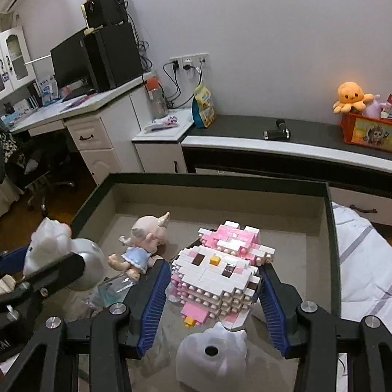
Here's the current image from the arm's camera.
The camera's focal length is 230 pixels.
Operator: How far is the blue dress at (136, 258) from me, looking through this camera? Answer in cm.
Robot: 21.6
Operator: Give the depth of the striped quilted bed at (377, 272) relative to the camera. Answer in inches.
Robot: 6.7
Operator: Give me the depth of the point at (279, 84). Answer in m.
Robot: 1.055
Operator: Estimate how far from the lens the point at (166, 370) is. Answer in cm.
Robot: 15.2
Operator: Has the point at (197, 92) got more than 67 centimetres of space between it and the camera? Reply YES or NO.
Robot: YES.
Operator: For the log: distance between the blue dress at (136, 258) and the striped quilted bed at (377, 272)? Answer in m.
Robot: 0.255
